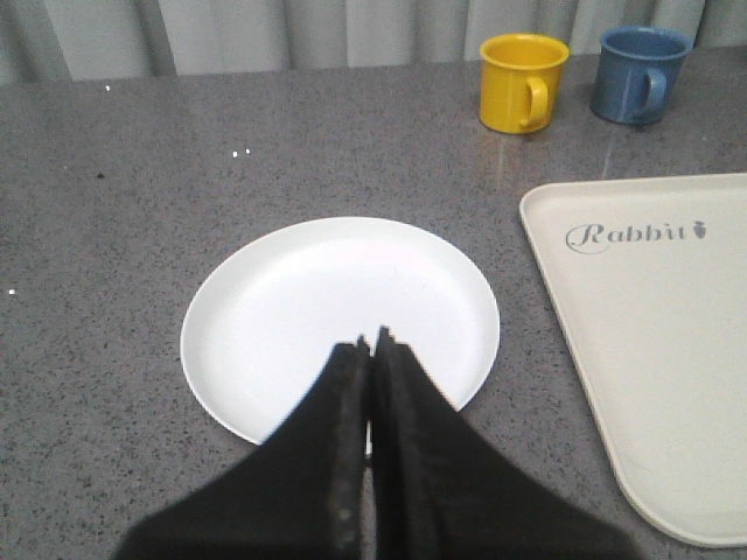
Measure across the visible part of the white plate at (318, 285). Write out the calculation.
Real size ≈ 18.5 cm
Edge pixels: (181, 349), (494, 296)
Size in the image = √((494 − 181)² + (349 − 296)²) = 317 px
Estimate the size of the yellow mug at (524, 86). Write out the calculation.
Real size ≈ 9.1 cm
Edge pixels: (524, 34), (524, 132)
Size in the image = 132 − 34 = 98 px
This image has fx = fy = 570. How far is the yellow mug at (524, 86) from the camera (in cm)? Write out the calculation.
Depth = focal length × real size ÷ size in the image = 570 × 9.1 ÷ 98 = 52.9 cm
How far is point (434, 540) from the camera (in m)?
0.062
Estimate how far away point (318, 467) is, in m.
0.072
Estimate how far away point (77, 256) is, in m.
0.420
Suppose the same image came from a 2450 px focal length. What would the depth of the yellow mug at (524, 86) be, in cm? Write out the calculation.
Depth = focal length × real size ÷ size in the image = 2450 × 9.1 ÷ 98 = 227.5 cm
